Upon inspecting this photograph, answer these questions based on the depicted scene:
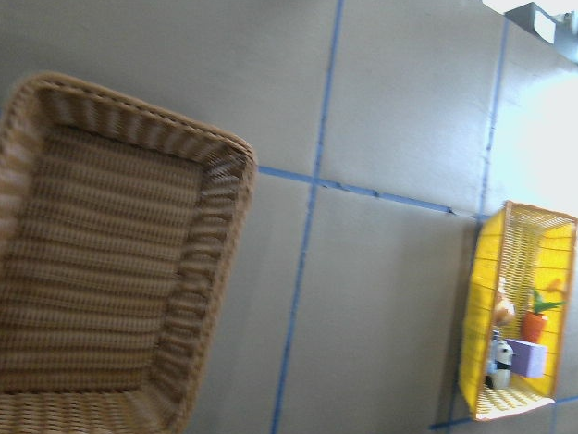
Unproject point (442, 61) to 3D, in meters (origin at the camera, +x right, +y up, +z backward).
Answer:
(0.271, 0.274, -0.758)

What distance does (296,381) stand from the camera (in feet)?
2.007

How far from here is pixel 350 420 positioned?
2.192ft

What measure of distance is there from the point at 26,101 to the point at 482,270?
0.744 m

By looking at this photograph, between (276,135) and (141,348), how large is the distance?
0.315 meters

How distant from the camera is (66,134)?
1.443 ft

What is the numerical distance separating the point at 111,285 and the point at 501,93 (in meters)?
0.794

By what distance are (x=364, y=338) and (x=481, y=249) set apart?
0.987 ft

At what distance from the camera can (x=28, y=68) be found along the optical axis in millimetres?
428

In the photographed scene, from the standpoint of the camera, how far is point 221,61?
1.766 ft

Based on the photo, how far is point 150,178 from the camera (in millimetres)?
486

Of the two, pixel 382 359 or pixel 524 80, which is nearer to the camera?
pixel 382 359

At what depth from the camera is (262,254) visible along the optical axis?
57.5 centimetres

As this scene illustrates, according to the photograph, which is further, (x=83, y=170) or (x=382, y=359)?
(x=382, y=359)

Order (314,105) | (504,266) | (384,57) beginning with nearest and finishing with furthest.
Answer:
1. (314,105)
2. (384,57)
3. (504,266)

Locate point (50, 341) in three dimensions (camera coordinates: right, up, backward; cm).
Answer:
(-24.2, -12.7, -43.6)

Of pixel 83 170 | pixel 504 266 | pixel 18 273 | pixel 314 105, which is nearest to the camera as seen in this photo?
pixel 18 273

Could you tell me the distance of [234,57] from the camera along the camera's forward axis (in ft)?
1.797

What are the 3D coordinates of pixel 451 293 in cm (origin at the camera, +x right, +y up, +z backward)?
(30.0, -14.2, -79.1)

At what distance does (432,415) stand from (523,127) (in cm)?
60.6

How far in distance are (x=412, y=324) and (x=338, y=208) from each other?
0.847 ft

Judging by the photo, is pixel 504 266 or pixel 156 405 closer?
pixel 156 405

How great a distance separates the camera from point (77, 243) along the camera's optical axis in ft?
1.472
